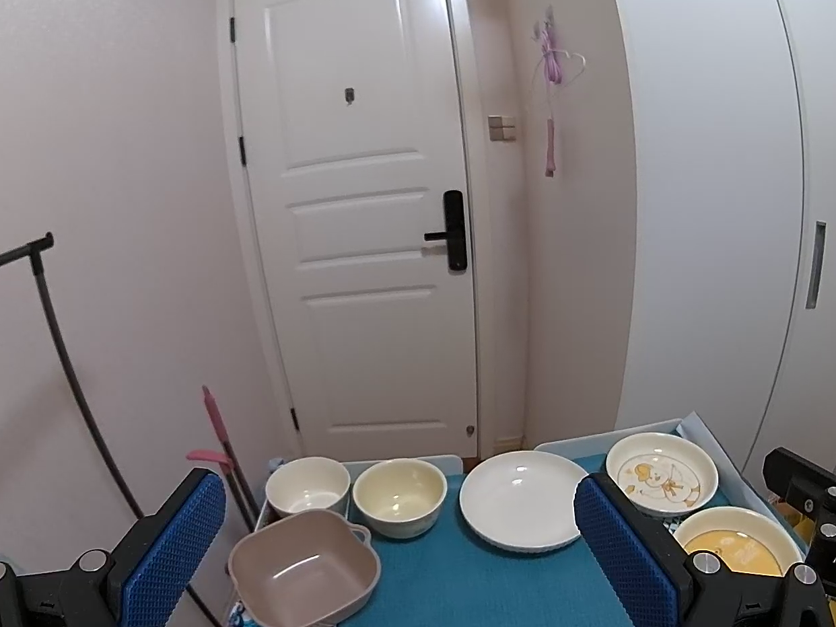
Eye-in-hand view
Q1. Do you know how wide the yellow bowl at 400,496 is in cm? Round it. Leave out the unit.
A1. 12

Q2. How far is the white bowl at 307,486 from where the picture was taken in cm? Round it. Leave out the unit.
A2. 59

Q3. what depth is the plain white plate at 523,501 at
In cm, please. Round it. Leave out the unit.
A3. 56

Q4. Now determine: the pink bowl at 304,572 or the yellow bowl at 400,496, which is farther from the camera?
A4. yellow bowl

